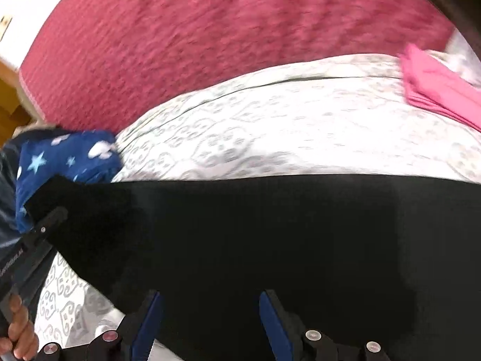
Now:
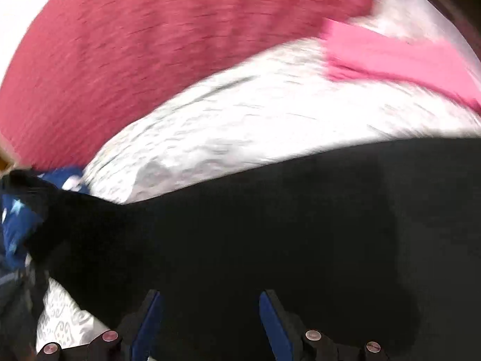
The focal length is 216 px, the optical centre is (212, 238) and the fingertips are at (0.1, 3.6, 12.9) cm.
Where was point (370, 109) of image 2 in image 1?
[440, 143]
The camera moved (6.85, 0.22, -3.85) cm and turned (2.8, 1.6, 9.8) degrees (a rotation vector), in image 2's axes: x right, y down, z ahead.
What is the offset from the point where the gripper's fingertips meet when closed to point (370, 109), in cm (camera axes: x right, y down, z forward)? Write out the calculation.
Match in image 1: (440, 143)
Lens distortion: too large to triangulate
Estimated depth ~ 16.4 cm
Right of the camera ~ 18.1 cm
Down from the camera ~ -14.7 cm
Offset = (right, down, depth) - fingertips = (18.1, -14.7, 16.4) - (0.1, 3.6, 12.9) = (18.0, -18.3, 3.5) cm
Between the fingers? no
